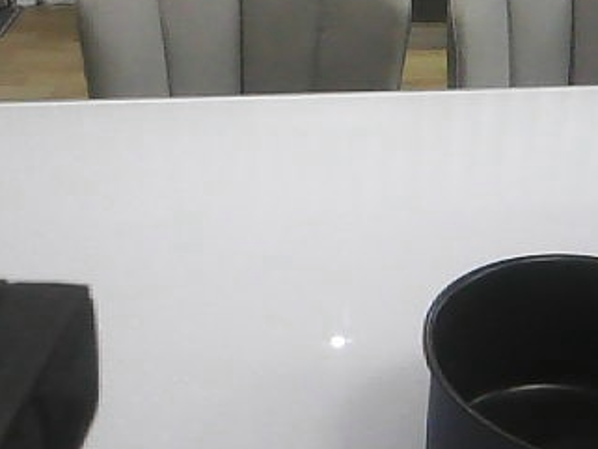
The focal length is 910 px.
please estimate depth for the point at column 494, row 174
Roughly is fine. 79 centimetres
Tell me how far into the scene the point at column 338, row 334 sits, measured from the camera. Roughly is fine. 58 centimetres
If you measured straight from the point at column 494, row 174 to the point at column 427, row 243 with a ruler, what would you get? Roughly is fine. 14 centimetres
The point at column 427, row 243 — depth? Roughly is fine. 68 centimetres
How far away does the point at column 379, row 377 sit from the point where this was shot? Roughly is fine. 54 centimetres
When you look at this picture and think about how far things are from the camera, which would you say is nearer, the point at column 228, row 2 or the point at column 431, row 142? the point at column 431, row 142
What is the true 3D distance from the point at column 379, row 377 to the point at column 105, row 187? Roughly is fine. 32 centimetres
Report the point-to-point distance between the point at column 431, row 142 and the point at column 228, row 2. Roughly is fine. 59 centimetres
